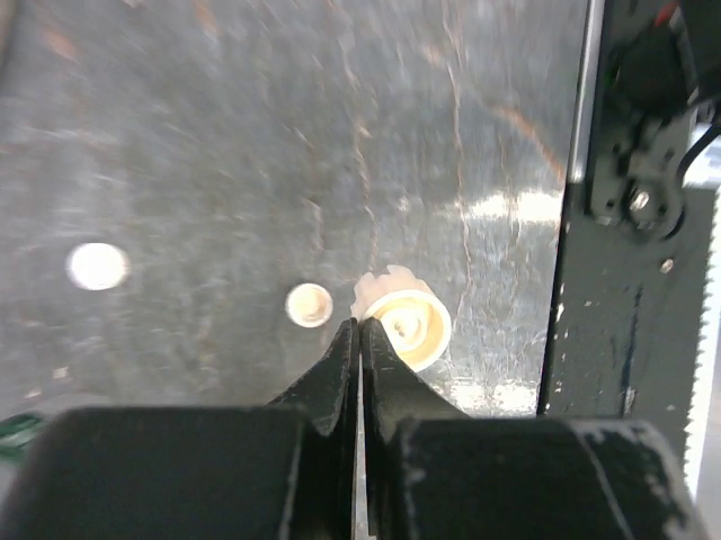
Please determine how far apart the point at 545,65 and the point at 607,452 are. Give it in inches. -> Roughly 13.6 inches.
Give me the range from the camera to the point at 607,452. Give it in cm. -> Roughly 3.6 centimeters.
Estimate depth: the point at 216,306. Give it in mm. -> Roughly 316 millimeters.
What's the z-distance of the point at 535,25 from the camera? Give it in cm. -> Roughly 31.6 centimeters.
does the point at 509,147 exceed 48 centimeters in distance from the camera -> No.
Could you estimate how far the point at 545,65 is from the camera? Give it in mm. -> Roughly 318 millimeters.
